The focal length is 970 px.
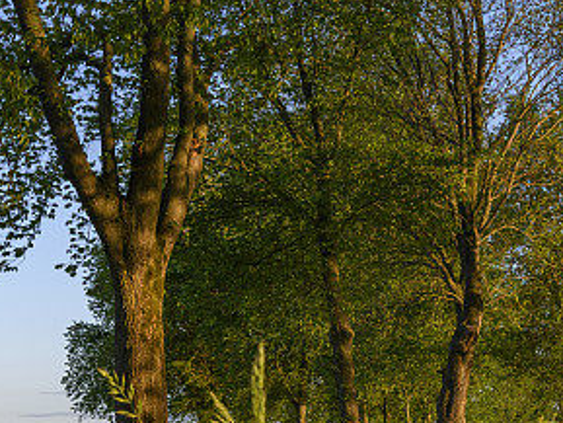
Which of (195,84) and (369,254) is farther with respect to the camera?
(369,254)

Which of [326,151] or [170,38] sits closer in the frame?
[170,38]

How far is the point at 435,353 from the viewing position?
33247mm

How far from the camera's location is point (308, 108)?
2347cm

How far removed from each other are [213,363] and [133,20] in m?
22.2

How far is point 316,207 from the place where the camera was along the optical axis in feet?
71.1

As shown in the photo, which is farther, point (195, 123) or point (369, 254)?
point (369, 254)

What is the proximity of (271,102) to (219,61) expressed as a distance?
514 cm

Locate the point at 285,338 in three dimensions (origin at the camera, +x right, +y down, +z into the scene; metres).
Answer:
(0.14, 3.72, 28.45)

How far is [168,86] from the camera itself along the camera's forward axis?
1621 cm

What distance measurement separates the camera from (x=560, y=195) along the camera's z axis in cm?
2542

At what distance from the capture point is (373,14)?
65.4 feet

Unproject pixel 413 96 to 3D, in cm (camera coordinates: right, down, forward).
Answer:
(343, -294, 2507)

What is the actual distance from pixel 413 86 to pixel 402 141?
375cm

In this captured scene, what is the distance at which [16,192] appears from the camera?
17961 millimetres

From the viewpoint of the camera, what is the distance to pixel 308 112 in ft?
77.4

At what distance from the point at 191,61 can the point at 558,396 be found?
2967cm

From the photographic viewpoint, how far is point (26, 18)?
49.9ft

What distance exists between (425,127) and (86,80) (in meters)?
10.7

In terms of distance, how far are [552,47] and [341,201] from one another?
7500 mm

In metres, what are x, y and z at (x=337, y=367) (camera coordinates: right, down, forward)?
(1.39, 3.80, 23.50)
